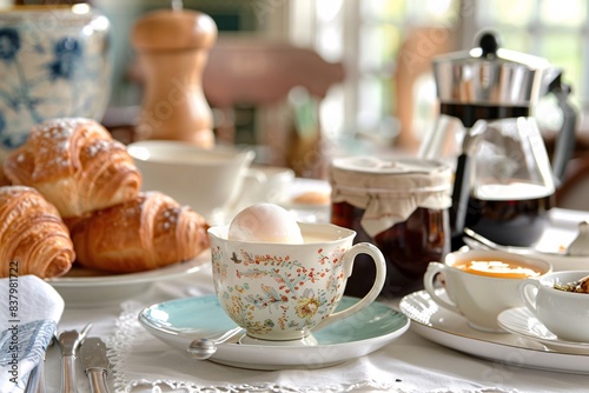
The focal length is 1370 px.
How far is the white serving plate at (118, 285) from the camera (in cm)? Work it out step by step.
Edge pixels: (46, 280), (210, 258)
Actual size ≈ 12.2 cm
Apparent size = √((210 − 46)² + (280 − 258)²) = 165 px
Distance = focal length × actual size / apparent size = 1370 × 12.2 / 165 = 101.3 cm
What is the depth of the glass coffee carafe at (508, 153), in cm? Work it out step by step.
Edge pixels: (491, 31), (491, 240)
Actual size ≈ 17.4 cm
Apparent size = 240 − 31 = 209 px
Distance = focal length × actual size / apparent size = 1370 × 17.4 / 209 = 114.1 cm
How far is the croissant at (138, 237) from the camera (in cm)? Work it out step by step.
Edge pixels: (76, 259), (209, 225)
Actual size ≈ 10.4 cm
Apparent size = √((209 − 76)² + (259 − 225)²) = 137 px
Distance = focal length × actual size / apparent size = 1370 × 10.4 / 137 = 104.0 cm
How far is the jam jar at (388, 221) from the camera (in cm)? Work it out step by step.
Edge pixels: (390, 158), (390, 297)
Actual size ≈ 10.3 cm
Apparent size = 297 − 158 = 139 px
Distance = focal length × actual size / apparent size = 1370 × 10.3 / 139 = 101.5 cm
